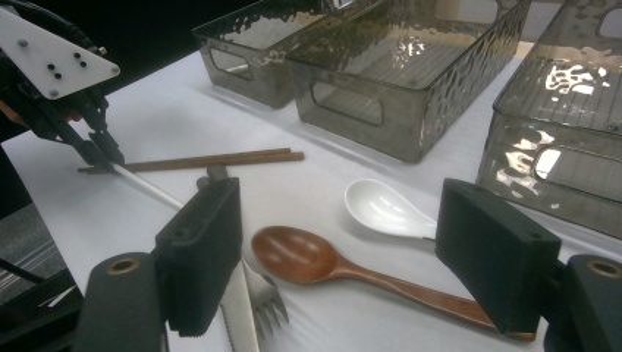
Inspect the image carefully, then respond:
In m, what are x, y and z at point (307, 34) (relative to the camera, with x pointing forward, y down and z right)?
(0.377, -0.168, -0.004)

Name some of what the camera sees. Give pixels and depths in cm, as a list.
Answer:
- white spoon (382, 210): 24.5 cm
- brown spoon (308, 257): 21.9 cm

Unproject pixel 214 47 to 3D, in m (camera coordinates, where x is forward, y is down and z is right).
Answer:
(0.401, -0.162, -0.121)

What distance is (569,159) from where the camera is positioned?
7.79 inches

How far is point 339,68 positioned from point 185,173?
0.22m

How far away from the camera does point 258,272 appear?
23.6 cm

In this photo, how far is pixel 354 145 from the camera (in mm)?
322

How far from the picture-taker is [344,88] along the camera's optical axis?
28.6 cm

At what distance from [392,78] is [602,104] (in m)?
0.21

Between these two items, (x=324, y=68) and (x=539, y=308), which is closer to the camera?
(x=539, y=308)

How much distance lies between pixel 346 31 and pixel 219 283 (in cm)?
36.3

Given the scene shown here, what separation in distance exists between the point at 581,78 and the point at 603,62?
0.04 meters

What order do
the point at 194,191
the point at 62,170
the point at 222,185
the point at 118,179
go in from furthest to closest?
the point at 62,170, the point at 118,179, the point at 194,191, the point at 222,185

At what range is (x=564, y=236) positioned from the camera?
21.8cm

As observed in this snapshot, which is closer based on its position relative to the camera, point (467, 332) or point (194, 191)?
point (467, 332)

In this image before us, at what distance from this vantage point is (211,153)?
35.3 cm

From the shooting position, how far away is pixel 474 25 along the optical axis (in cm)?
42.2

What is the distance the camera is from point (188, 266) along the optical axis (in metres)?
0.07
